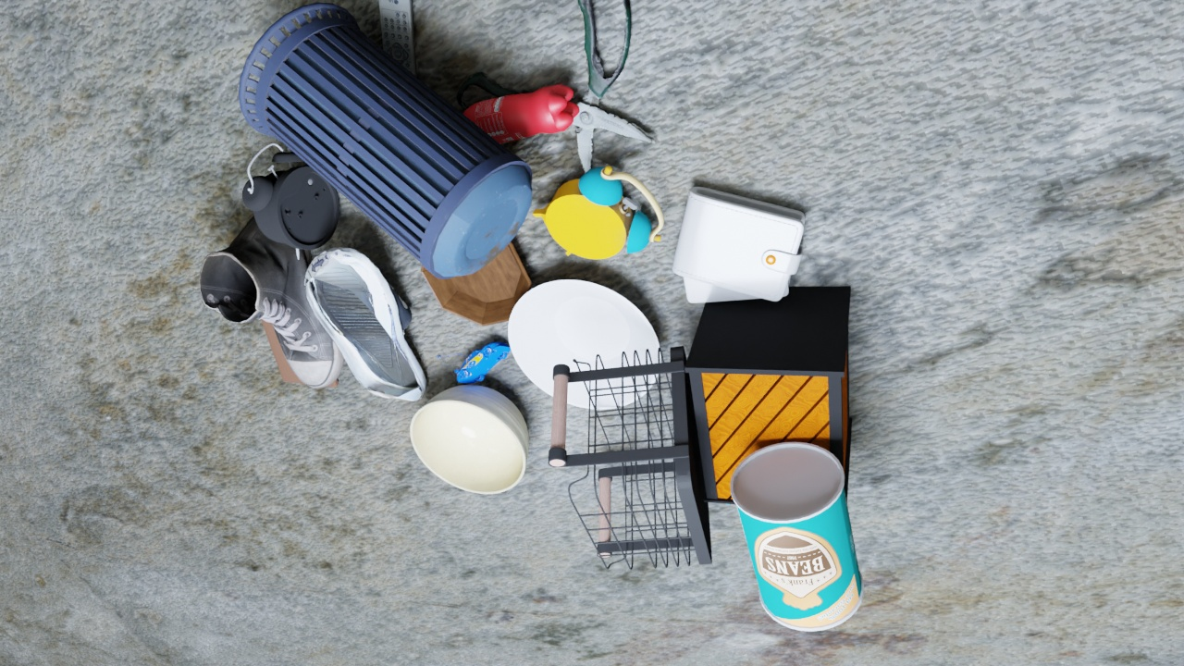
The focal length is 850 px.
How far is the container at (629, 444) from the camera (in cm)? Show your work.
Endpoints: (676, 347), (676, 565)
Real size ≈ 23.1 cm
Size in the image = 565 − 347 = 218 px
Depth = focal length × real size / size in the image = 850 × 23.1 / 218 = 90.1 cm
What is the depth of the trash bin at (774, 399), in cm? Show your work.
Endpoints: (727, 301), (727, 501)
Real size ≈ 20.0 cm
Size in the image = 501 − 301 = 200 px
Depth = focal length × real size / size in the image = 850 × 20.0 / 200 = 85.0 cm
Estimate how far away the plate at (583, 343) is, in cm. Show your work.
Endpoints: (509, 344), (660, 344)
Real size ≈ 16.8 cm
Size in the image = 660 − 509 = 151 px
Depth = focal length × real size / size in the image = 850 × 16.8 / 151 = 94.6 cm
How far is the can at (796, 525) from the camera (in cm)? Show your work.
Endpoints: (783, 442), (812, 631)
Real size ≈ 17.7 cm
Size in the image = √((812 − 783)² + (631 − 442)²) = 191 px
Depth = focal length × real size / size in the image = 850 × 17.7 / 191 = 78.8 cm
